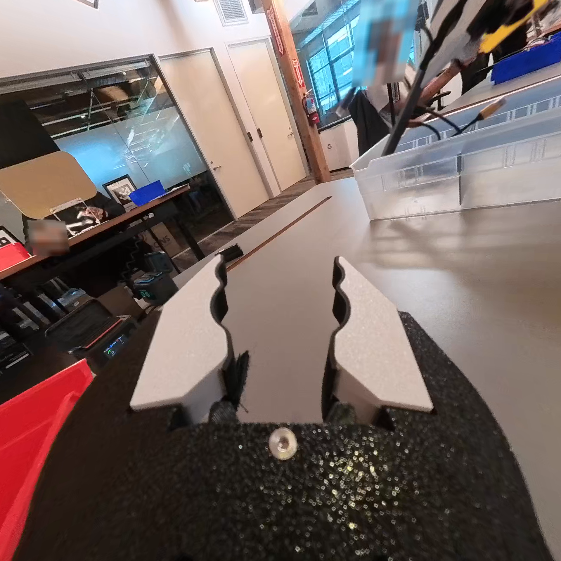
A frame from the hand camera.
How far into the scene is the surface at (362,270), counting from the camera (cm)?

The camera is 31.4 centimetres from the surface at (362,270).

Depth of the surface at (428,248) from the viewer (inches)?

Roughly 11.8 inches.

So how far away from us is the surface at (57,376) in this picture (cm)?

Roughly 16.5 centimetres.

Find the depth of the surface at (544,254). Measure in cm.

Depth: 22.3 centimetres.

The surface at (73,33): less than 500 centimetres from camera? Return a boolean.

true

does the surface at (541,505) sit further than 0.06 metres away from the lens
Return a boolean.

true

